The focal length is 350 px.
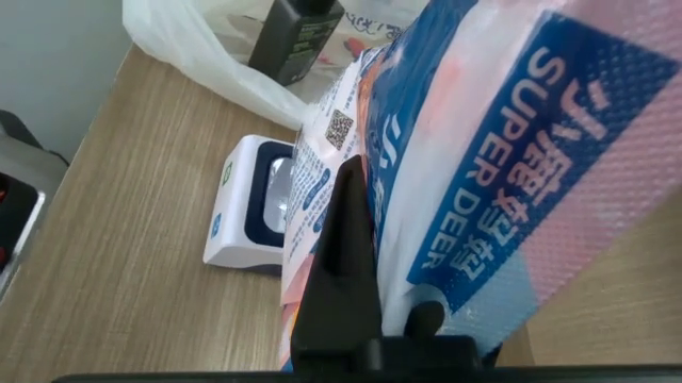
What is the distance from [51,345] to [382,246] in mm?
228

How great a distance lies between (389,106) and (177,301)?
0.225m

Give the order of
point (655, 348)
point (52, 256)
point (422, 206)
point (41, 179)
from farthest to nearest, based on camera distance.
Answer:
point (41, 179), point (655, 348), point (52, 256), point (422, 206)

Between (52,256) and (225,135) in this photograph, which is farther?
(225,135)

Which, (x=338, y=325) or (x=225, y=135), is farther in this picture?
(x=225, y=135)

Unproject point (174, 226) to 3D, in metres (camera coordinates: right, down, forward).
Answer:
(-0.122, 0.028, 0.259)

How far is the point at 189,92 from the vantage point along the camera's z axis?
32.1 centimetres

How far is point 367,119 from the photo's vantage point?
94 millimetres

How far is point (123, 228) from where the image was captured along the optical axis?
24.2 centimetres

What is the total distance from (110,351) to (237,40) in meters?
0.302

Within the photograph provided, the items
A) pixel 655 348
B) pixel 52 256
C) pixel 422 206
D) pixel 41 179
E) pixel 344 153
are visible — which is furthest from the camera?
pixel 41 179

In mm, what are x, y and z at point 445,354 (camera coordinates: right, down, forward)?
(19, 29, 61)

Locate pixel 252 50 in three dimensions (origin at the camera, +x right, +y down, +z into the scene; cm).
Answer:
(-9.2, -14.7, 37.1)

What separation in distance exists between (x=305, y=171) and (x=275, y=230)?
4.59 inches

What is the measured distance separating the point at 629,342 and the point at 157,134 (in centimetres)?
43.6

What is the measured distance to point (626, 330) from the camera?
11.83 inches

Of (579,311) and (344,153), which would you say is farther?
(579,311)

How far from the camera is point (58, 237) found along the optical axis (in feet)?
0.731

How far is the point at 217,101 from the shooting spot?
1.095 feet

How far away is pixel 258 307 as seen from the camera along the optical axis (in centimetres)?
26.5

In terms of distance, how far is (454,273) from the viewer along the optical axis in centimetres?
6.2

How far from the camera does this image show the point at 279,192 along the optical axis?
0.877ft

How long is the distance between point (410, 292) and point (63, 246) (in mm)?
246
